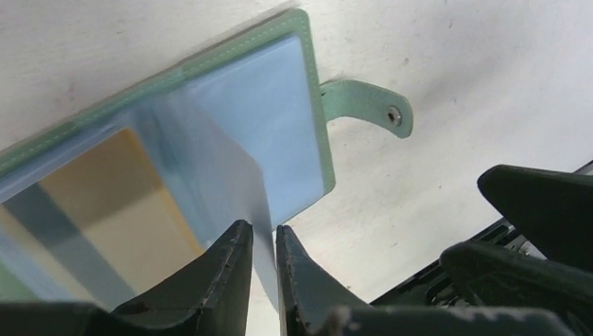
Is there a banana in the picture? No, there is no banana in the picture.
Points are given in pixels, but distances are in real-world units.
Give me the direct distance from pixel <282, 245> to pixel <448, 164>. 0.238 metres
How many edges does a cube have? A cube has twelve edges.
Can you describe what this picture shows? A dark gripper reaches over an open, green-edged case with a pale-blue lining, a snap-fastener strap and a tan piece inside, all on a pale surface.
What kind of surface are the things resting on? A pale, speckled flat surface
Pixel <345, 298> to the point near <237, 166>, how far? 0.082 metres
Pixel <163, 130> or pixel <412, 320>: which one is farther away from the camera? Pixel <163, 130>
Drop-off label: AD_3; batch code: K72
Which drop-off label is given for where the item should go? AD_3
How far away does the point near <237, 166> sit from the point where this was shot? 0.152 metres
